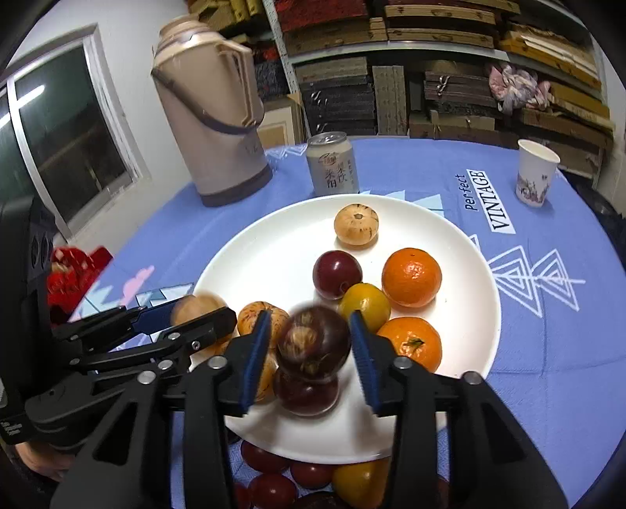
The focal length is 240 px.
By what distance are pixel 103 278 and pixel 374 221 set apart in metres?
0.476

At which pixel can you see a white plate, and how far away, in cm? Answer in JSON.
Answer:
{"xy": [254, 266], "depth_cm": 24.8}

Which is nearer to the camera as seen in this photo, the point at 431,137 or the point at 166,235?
the point at 166,235

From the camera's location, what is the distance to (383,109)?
103.8 cm

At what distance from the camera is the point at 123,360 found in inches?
3.09

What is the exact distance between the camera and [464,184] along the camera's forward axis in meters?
0.298

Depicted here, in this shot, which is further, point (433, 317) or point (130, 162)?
point (130, 162)

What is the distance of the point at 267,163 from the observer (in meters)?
0.445

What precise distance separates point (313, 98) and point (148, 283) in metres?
1.247

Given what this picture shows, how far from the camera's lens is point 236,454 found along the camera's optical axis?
0.410 feet

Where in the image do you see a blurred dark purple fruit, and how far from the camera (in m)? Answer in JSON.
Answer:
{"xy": [313, 342], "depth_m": 0.103}

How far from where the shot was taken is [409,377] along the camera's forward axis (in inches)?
2.67

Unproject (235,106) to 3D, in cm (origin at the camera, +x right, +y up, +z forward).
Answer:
(-12.3, 25.1, 32.9)

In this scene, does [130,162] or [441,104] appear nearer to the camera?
[441,104]

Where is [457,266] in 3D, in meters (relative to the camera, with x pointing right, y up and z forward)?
(0.130, -0.008, 0.182)

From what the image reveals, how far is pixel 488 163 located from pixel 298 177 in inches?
14.37

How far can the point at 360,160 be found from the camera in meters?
0.410

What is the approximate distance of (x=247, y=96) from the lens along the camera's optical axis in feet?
1.063

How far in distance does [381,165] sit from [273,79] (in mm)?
1186
